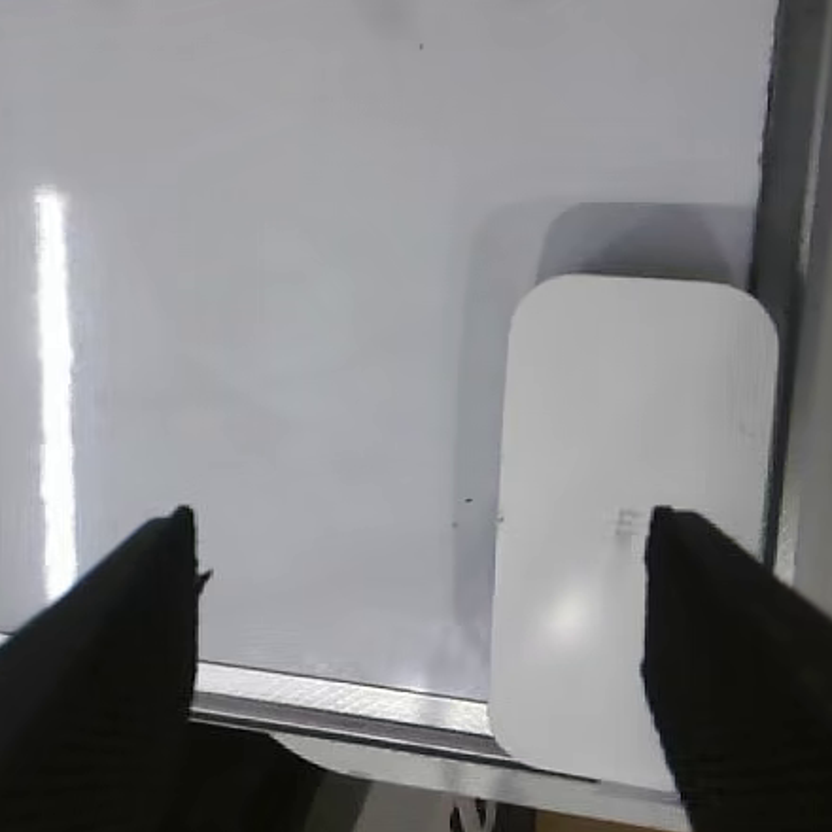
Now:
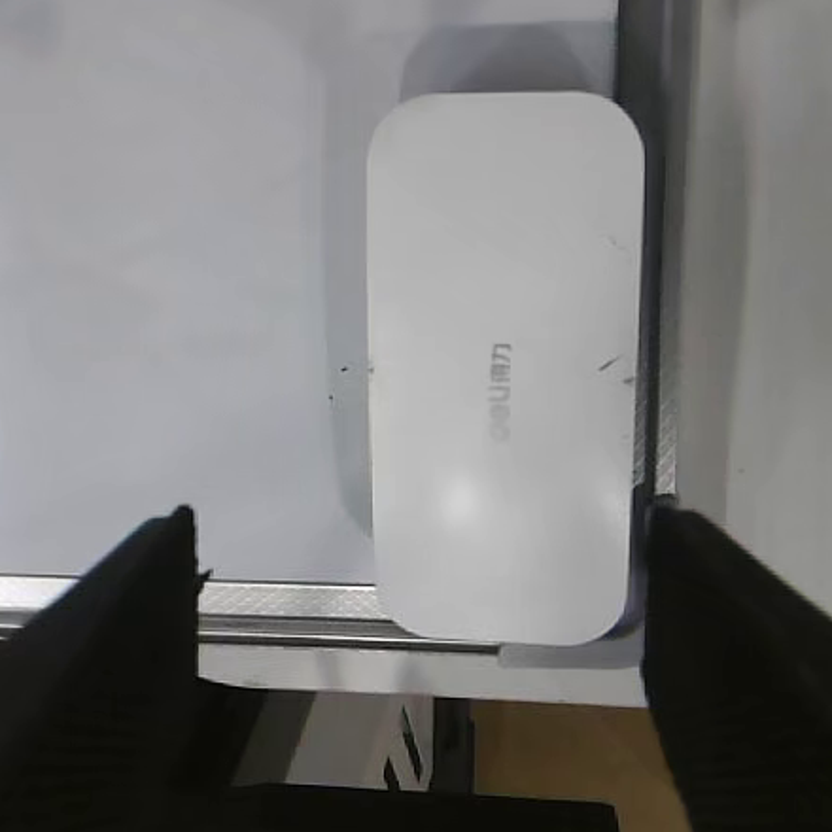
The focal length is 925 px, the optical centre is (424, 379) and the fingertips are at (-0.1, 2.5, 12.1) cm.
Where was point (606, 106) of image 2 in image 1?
[743, 300]
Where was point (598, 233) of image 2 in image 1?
[726, 419]
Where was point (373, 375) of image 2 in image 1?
[502, 524]
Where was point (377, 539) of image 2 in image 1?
[494, 664]
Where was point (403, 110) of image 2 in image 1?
[547, 287]
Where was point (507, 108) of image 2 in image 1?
[645, 295]
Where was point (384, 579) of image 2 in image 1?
[496, 701]
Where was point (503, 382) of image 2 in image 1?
[627, 546]
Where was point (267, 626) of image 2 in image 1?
[374, 728]
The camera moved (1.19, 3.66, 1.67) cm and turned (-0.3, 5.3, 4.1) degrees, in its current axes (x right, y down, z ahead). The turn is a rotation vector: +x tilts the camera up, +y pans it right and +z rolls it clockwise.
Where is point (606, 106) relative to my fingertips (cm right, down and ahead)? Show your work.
In image 1: (743, 300)
Lens distortion: small
Without the rotation = (743, 300) rotated by (0.3, -5.3, -4.1) degrees = (644, 278)
Parallax in y = 278 - 106 = 172 px
Pixels from centre = 278 - 379 = -101 px
Depth = (focal length * move down - pixels from centre * move ahead) / parallax = (925 * 3.66 - (-101) * 1.67) / 172 = (3385.5 - (-168.67)) / 172 = 3554.17 / 172 = 20.7 cm
Right of the camera = (x - centre x) * depth / focal length = (606 - 424) * 20.7 / 925 = 4.1 cm
Down from the camera = (y - centre y) * depth / focal length = (106 - 379) * 20.7 / 925 = -6.1 cm
Offset = (right, down, depth) - fingertips = (4.1, -6.1, 20.7) - (-0.1, 2.5, 12.1) = (4.2, -8.6, 8.6) cm
Between the fingers? no
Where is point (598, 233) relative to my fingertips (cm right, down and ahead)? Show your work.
In image 1: (726, 419)
Lens distortion: small
Without the rotation = (726, 419) rotated by (0.3, -5.3, -4.1) degrees = (636, 395)
Parallax in y = 395 - 233 = 162 px
Pixels from centre = 395 - 379 = 16 px
Depth = (focal length * move down - pixels from centre * move ahead) / parallax = (925 * 3.66 - 16 * 1.67) / 162 = (3385.5 - 26.72) / 162 = 3358.78 / 162 = 20.7 cm
Right of the camera = (x - centre x) * depth / focal length = (598 - 424) * 20.7 / 925 = 3.9 cm
Down from the camera = (y - centre y) * depth / focal length = (233 - 379) * 20.7 / 925 = -3.3 cm
Offset = (right, down, depth) - fingertips = (3.9, -3.3, 20.7) - (-0.1, 2.5, 12.1) = (4.0, -5.8, 8.6) cm
Between the fingers? no
